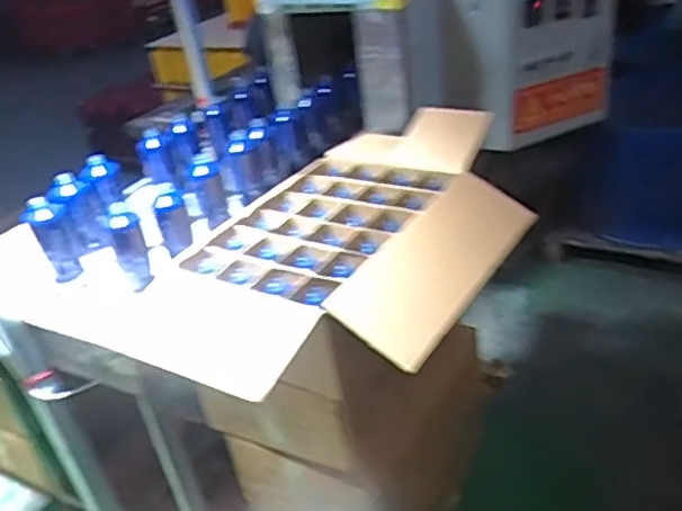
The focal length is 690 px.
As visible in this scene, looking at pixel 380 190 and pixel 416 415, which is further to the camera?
pixel 416 415

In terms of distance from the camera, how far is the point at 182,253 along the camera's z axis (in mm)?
1520

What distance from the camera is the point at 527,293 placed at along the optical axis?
7.906ft

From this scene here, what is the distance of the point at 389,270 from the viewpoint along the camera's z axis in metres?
1.216

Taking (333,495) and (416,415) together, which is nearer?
(333,495)

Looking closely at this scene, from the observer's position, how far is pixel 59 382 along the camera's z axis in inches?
54.74

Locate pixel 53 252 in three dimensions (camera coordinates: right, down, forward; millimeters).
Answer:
(-616, -6, 1486)

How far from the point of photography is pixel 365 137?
5.600 ft

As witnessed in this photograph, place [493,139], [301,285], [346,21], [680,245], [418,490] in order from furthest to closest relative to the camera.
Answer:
[680,245]
[493,139]
[346,21]
[418,490]
[301,285]

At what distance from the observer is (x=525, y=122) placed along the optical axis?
6.826 ft

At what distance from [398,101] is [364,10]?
271mm

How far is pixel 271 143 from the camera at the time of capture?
5.660 feet

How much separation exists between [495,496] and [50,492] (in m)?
1.139

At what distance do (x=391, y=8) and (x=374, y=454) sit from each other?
41.34 inches

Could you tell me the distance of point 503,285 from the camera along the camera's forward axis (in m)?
2.453

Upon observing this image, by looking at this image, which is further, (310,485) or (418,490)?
(418,490)

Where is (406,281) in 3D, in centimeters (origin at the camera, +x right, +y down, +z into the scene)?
(11.2, 4.5, 118.1)

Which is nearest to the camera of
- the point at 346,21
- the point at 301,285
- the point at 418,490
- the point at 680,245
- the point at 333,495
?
the point at 301,285

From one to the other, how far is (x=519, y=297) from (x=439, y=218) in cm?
117.3

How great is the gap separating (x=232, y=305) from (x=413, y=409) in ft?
1.949

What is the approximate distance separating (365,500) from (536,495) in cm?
60.8

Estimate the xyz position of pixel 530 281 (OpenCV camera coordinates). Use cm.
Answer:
(66.5, 9.3, 243.1)

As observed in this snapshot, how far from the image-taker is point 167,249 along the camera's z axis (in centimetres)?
147.7
